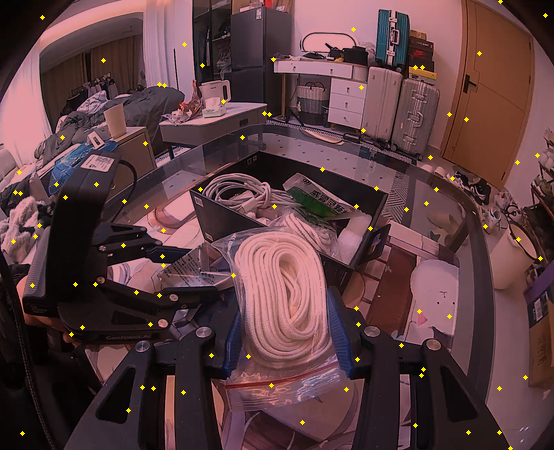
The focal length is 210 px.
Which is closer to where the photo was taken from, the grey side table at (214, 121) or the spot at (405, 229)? The spot at (405, 229) is closer to the camera.
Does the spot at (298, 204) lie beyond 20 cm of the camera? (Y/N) Y
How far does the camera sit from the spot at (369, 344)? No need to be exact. 7 cm.
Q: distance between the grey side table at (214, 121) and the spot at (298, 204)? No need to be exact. Around 104 cm, point to point.
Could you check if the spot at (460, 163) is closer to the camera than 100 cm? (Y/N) N
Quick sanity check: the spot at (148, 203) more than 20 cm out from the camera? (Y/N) Y
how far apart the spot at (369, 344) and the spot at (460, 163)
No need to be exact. That's roughly 263 cm.
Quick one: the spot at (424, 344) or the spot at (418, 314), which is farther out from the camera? Farther: the spot at (418, 314)
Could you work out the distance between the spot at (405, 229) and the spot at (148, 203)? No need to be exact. Around 42 cm.
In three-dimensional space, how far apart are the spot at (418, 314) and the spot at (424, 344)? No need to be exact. Best guess: 16 cm.
